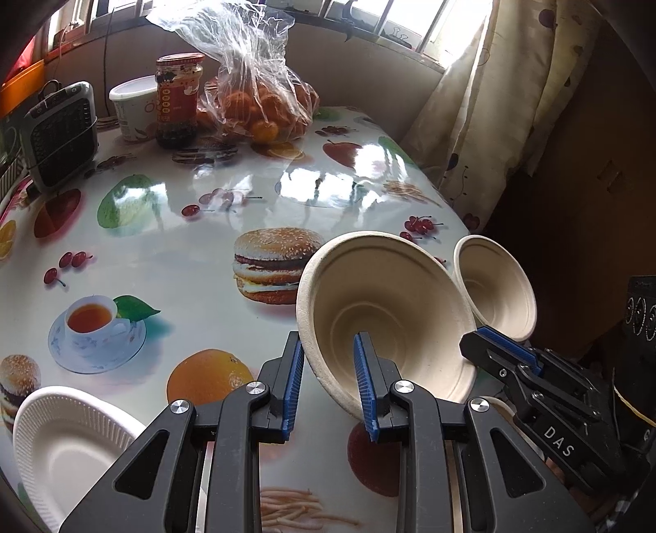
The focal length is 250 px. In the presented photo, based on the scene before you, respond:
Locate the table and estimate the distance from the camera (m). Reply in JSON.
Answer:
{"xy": [205, 230], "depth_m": 0.217}

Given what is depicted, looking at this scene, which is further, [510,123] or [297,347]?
[510,123]

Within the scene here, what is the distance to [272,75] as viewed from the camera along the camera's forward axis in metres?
0.286

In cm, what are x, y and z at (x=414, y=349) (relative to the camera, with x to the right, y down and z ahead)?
(6.4, 5.4, 17.2)

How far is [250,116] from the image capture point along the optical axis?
29.0cm

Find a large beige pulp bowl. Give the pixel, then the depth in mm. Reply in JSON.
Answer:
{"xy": [385, 311], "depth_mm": 180}

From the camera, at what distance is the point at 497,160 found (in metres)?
0.408

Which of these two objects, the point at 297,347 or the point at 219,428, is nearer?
the point at 219,428

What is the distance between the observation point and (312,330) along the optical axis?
0.117 metres

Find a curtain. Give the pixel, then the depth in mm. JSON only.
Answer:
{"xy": [471, 102], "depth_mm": 363}

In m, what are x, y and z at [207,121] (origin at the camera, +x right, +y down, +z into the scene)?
(-0.174, -0.225, 0.288)

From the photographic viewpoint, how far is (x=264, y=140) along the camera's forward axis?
1.038 ft

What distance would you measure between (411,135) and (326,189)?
0.509 metres

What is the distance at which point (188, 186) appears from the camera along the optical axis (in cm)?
24.1

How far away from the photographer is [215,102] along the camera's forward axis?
0.947 ft

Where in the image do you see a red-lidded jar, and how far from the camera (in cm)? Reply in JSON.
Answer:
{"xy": [178, 99], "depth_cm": 21.8}

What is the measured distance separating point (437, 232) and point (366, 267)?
7.88 inches

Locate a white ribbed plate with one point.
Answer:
[61, 447]

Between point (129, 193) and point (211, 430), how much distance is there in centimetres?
27.9

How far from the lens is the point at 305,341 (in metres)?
0.112

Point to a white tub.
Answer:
(133, 107)

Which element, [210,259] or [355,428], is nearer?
[355,428]

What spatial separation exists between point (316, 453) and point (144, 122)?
446mm
